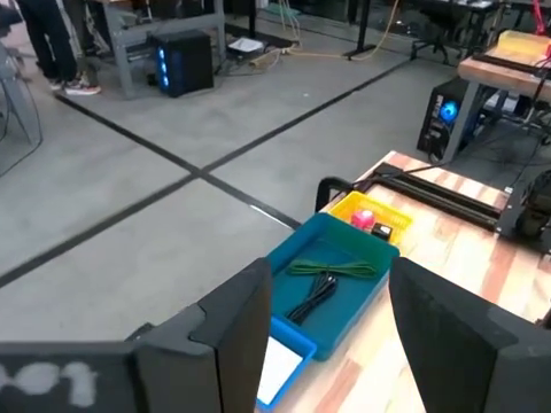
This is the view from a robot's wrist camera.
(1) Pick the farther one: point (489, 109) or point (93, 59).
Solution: point (93, 59)
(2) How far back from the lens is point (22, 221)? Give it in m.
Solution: 2.04 metres
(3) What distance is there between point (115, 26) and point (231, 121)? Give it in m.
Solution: 1.13 metres
